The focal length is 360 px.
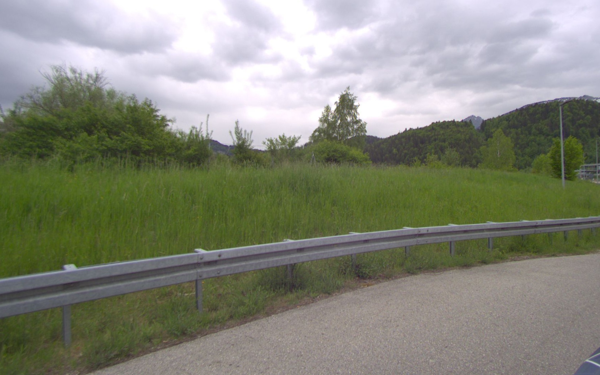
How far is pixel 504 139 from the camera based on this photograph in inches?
2275

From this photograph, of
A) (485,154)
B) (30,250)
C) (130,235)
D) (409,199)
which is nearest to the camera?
(30,250)

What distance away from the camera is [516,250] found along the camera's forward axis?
323 inches

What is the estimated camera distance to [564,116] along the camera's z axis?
932 inches

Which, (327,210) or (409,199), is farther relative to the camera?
(409,199)

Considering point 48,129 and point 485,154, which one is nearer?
point 48,129

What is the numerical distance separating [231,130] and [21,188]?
33.5ft

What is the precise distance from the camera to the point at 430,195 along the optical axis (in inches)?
484

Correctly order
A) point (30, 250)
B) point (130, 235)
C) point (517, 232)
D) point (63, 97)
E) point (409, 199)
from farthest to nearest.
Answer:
point (63, 97)
point (409, 199)
point (517, 232)
point (130, 235)
point (30, 250)

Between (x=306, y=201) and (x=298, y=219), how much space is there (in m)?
1.44

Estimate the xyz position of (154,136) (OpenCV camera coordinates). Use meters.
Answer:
(-5.25, -1.77, 13.09)

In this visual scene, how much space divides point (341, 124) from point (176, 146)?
3181 cm

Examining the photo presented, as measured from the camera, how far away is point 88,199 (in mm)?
6830

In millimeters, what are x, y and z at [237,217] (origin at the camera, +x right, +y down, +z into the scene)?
(-1342, 633, 7788)

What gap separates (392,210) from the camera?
10177 millimetres

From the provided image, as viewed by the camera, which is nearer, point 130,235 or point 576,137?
point 130,235

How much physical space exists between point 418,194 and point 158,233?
29.5 feet

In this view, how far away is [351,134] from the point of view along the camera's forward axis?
44.5 metres

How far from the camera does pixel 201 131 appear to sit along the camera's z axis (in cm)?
1573

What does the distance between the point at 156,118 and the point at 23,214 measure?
826 cm

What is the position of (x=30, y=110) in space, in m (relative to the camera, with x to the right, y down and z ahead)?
(-9.50, -2.61, 12.86)

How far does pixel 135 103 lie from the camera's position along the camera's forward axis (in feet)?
40.3

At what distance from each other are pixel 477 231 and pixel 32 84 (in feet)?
46.5
